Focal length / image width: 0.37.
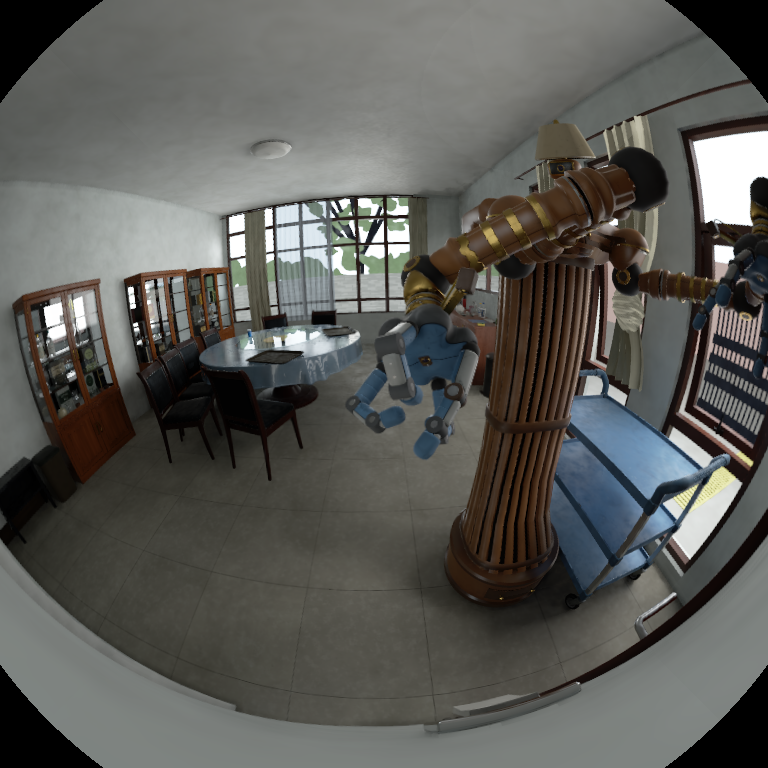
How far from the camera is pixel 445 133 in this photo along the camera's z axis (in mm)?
2294

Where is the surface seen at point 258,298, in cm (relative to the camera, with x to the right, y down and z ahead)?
(-269.9, -183.9, 557.9)

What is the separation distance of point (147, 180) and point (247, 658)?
15.749 ft

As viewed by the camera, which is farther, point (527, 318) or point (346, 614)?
point (346, 614)

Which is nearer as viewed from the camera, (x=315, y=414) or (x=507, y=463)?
(x=507, y=463)

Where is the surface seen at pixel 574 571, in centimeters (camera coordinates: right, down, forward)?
(97.8, 96.3, 101.9)

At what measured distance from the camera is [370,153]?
2922 mm

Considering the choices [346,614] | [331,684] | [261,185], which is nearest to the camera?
[331,684]

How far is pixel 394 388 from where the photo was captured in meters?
0.261

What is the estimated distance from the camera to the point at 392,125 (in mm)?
2164

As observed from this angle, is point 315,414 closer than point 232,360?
No

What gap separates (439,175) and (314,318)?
10.487 feet

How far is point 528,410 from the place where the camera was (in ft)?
3.269

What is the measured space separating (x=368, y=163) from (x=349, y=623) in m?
4.887

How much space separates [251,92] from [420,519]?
3513 millimetres

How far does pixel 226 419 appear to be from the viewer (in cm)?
209.0

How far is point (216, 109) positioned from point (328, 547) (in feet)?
11.590

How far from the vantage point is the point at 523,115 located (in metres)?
1.631

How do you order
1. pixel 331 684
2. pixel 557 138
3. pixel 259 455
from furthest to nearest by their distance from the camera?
pixel 259 455, pixel 331 684, pixel 557 138

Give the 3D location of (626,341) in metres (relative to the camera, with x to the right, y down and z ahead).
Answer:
(1.557, -0.273, 1.364)

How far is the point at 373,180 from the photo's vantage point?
13.350ft

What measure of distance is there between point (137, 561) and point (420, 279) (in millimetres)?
2267

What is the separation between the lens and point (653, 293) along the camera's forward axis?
1.926 ft
